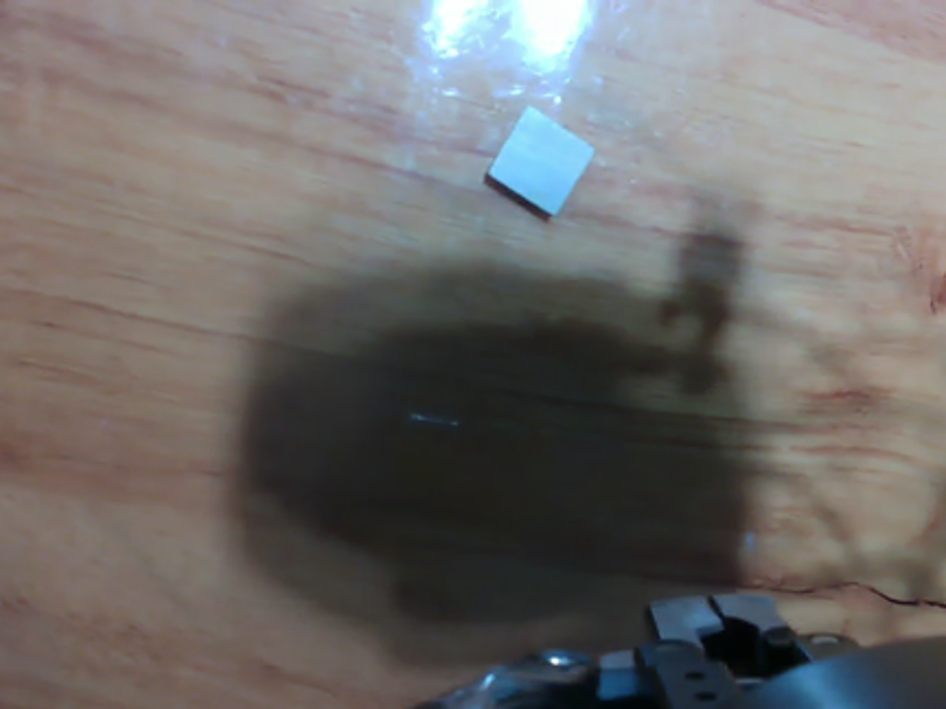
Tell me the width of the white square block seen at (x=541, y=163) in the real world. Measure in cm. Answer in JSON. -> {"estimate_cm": 2.9}
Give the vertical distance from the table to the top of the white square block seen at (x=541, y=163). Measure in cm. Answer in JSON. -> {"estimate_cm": 2.9}
